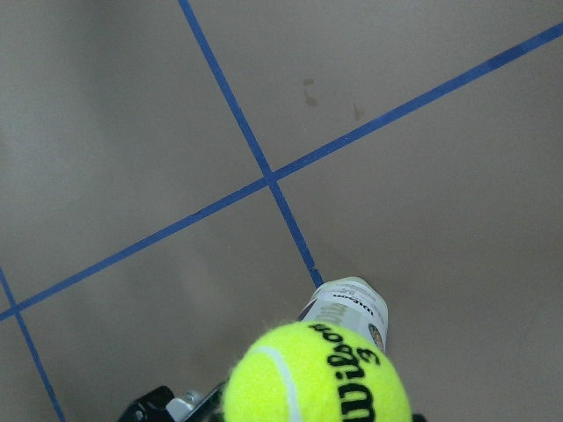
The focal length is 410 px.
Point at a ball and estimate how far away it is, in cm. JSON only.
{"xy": [308, 371], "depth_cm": 12.2}
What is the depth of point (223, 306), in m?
0.453
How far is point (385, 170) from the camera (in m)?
0.391
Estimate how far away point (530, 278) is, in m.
0.363
